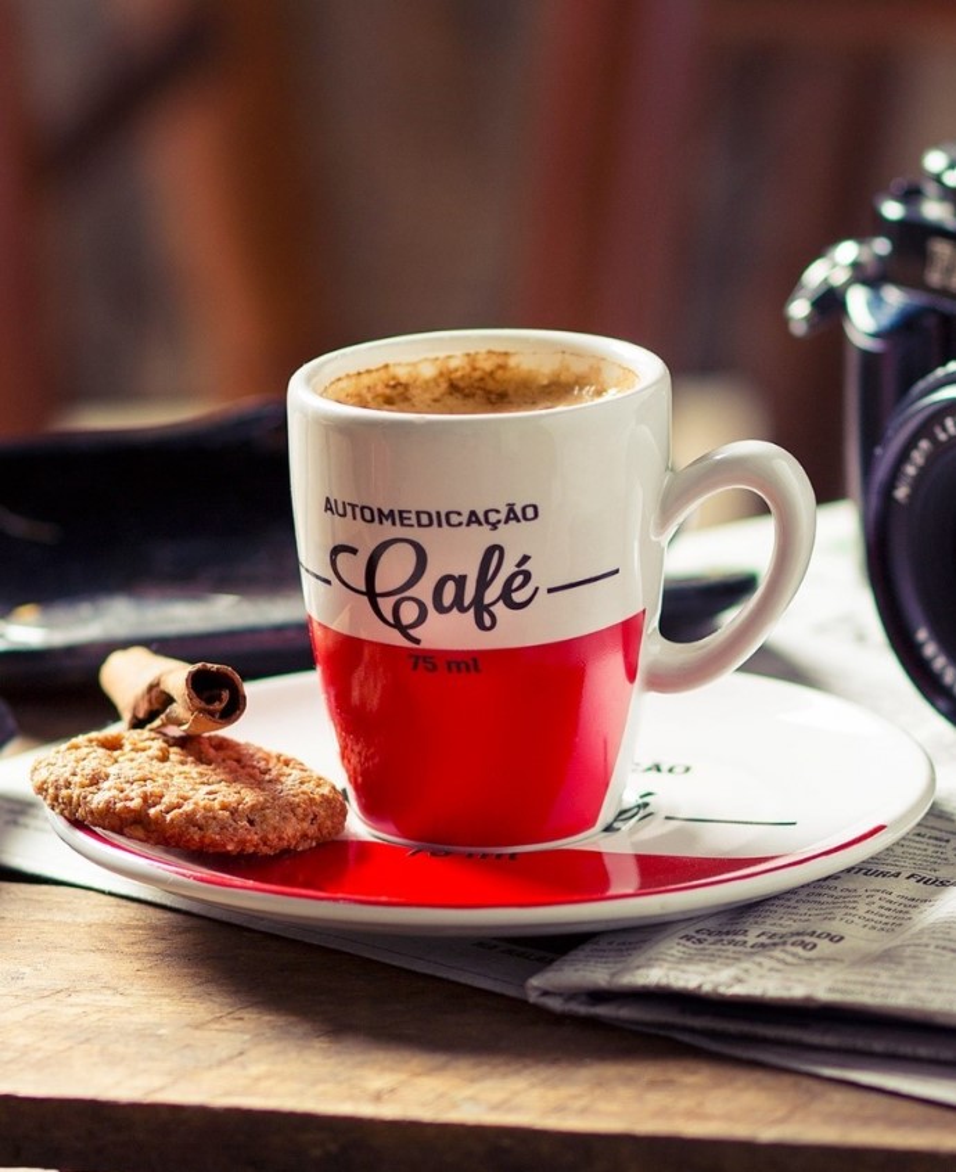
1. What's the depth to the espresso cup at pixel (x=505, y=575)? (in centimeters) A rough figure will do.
38 cm
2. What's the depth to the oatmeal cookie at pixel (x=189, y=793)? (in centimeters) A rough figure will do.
37 cm
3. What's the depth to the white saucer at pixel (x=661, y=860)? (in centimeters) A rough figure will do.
37 cm
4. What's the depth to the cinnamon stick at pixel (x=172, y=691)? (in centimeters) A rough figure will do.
40 cm
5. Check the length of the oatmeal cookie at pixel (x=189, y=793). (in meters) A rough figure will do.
0.05 m
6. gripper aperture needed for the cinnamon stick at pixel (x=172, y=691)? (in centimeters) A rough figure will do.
1 cm
